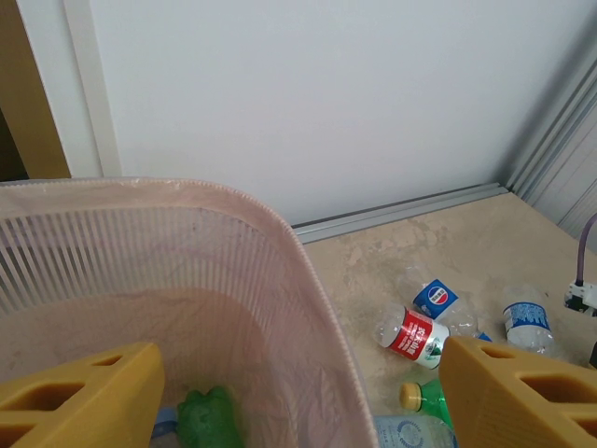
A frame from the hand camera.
Operator: Along the hand's own axes, what displacement gets it to the green bottle located at (210,420)? Use metres.
Robot: Left: 0.086 m; down: 0.263 m; forward: 0.166 m
Operator: What direction, left or right, puts the gripper in line with the pink-lined bin located at (187,191)?
Robot: Left
Operator: So how far away from us is the pink-lined bin located at (187,191) in this picture? Use metres.
Robot: 0.246 m
